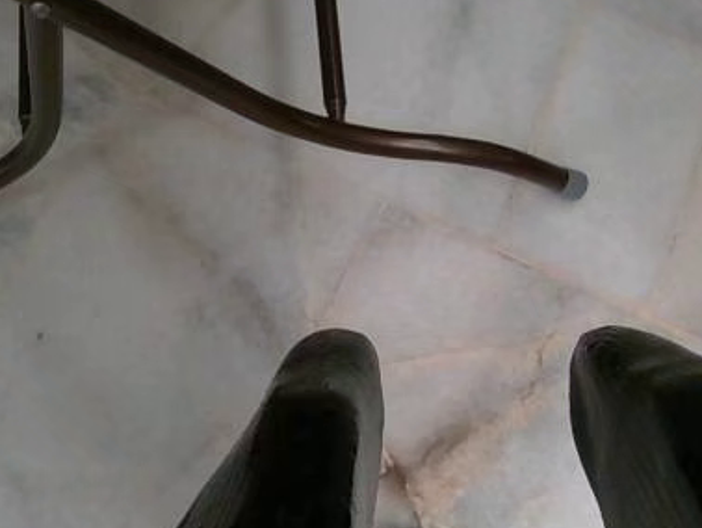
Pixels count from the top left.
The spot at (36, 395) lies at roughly 72cm from the camera.
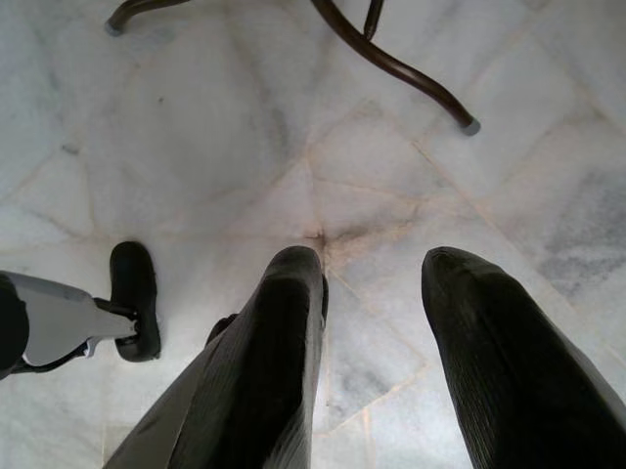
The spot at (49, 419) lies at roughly 66cm from the camera.
